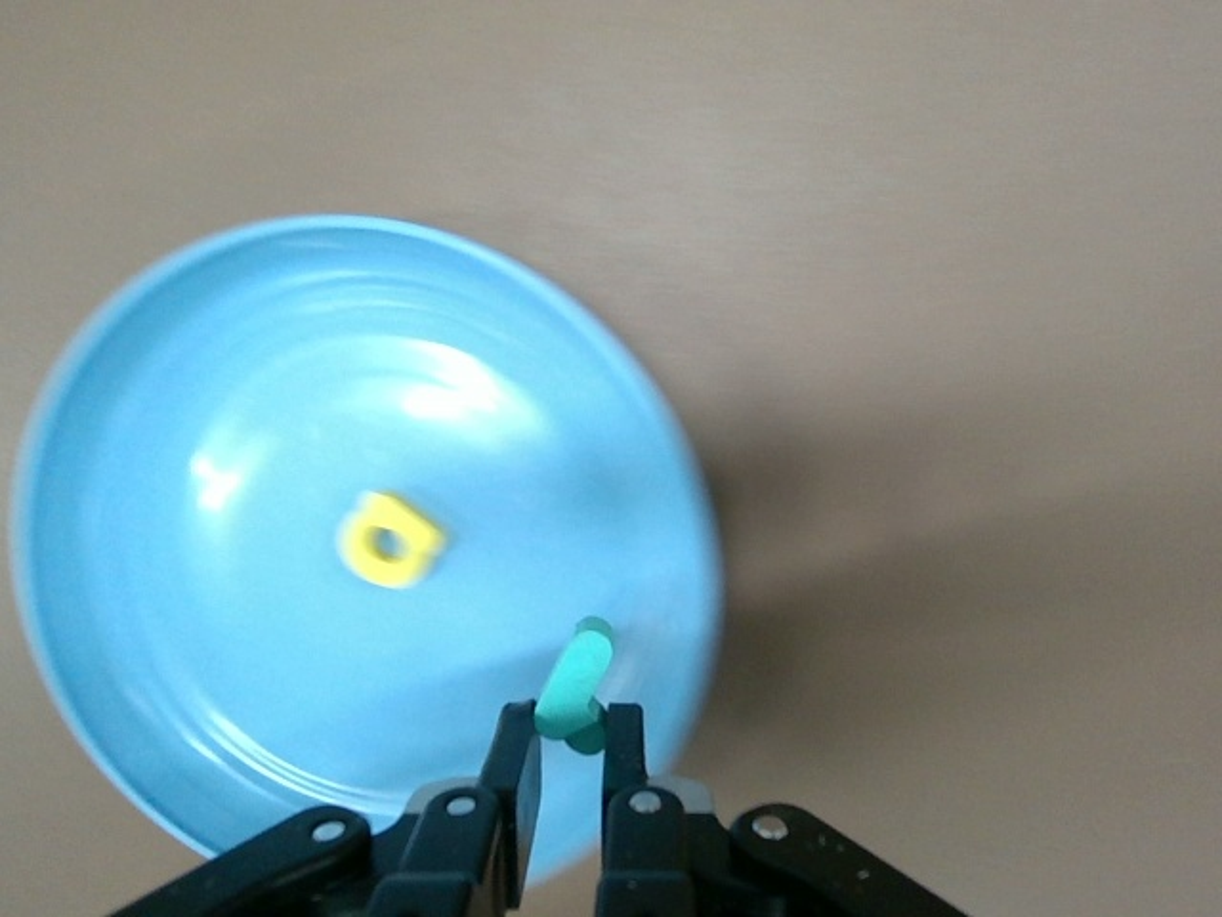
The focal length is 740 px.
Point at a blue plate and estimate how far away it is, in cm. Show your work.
Position in the image: (312, 363)
Endpoints: (20, 592), (684, 445)
Size in the image = sqrt((684 - 20)^2 + (592 - 445)^2) = 680 px
Real size: about 19.5 cm
Depth = focal length * real size / size in the image = 740 * 19.5 / 680 = 21.2 cm
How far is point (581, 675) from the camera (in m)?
0.152
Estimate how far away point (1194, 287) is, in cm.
20.0
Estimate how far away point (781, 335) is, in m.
0.210
